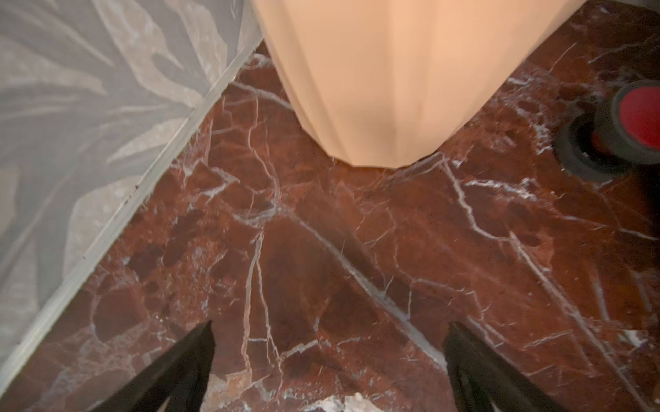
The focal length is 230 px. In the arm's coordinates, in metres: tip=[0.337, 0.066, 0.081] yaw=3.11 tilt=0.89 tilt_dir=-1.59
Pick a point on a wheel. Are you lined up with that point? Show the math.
Wheel: at (596, 166)
Where the gripper would land if lowered vertically: (330, 327)
Offset right in the picture ≈ 0.211 m
Offset up in the picture ≈ 0.107 m
Picture right, in the arm's axes = (cos(yaw), sin(yaw)) = (cos(3.11), sin(3.11)) = (-1.000, 0.032)
Picture up, in the arm's axes = (-sin(yaw), cos(yaw)) = (-0.032, -1.000)
Move = offset right × picture right + offset up × picture up = 0.211 × (-1.000, 0.032) + 0.107 × (-0.032, -1.000) = (-0.214, -0.100) m
New position = tip + move = (0.337, 0.066) + (-0.214, -0.100) = (0.123, -0.034) m
Length of the move = √((-0.214)² + (-0.100)²) = 0.236 m
Lined up (within 0.02 m)? 0.236 ≥ 0.02, so no
